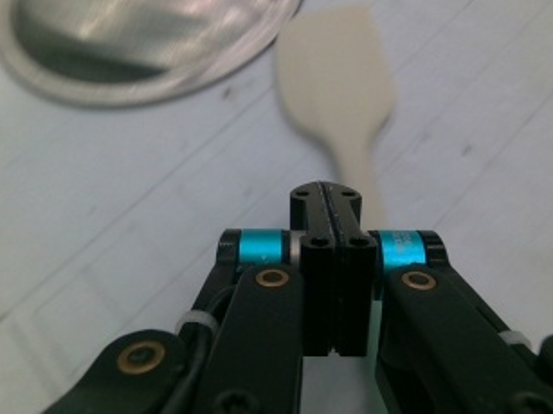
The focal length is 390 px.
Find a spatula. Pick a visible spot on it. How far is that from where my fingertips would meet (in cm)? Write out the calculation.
Where the fingertips would meet: at (318, 224), depth ≈ 11.4 cm
Spatula: at (334, 76), depth ≈ 15.1 cm
Ahead = object depth − fingertip depth = 15.1 − 11.4 = 3.7 cm
Right of the fingertips ≈ 0.9 cm
Down from the fingertips ≈ -5.5 cm
Total distance = √(ahead² + right² + down²) = √(3.7² + 0.9² + (-5.5)²) = 6.7 cm
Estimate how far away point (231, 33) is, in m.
0.162
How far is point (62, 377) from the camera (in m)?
0.111
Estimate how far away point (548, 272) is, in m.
0.113
